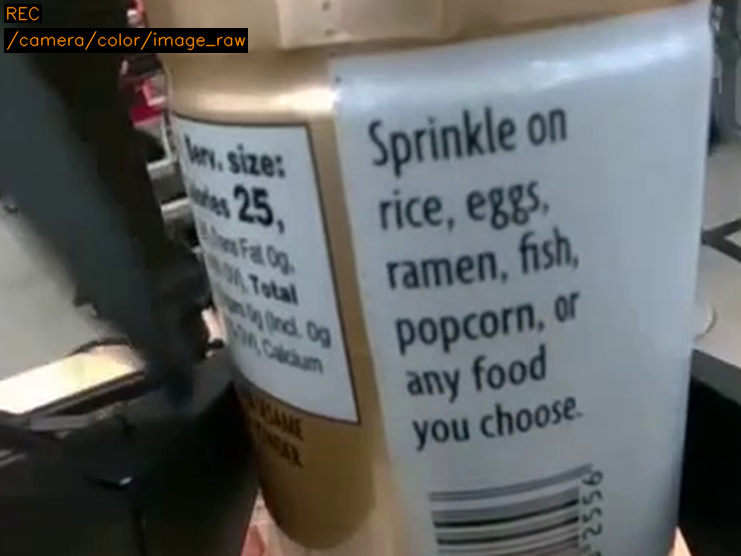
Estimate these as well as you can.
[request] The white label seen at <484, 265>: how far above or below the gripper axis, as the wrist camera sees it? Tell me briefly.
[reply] Jog 3.3 centimeters up.
